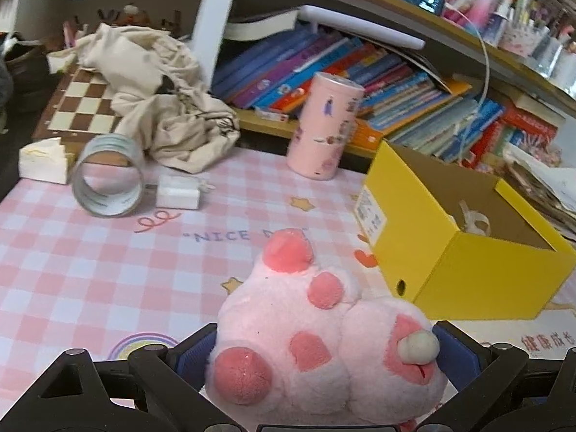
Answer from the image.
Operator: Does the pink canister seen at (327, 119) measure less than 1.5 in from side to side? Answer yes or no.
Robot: no
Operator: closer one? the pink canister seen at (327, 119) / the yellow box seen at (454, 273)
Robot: the yellow box
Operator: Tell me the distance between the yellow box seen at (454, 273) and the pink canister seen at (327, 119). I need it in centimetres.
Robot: 31 cm
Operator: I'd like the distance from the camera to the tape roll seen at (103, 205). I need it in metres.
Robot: 0.35 m
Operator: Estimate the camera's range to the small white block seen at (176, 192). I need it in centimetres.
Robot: 39 cm
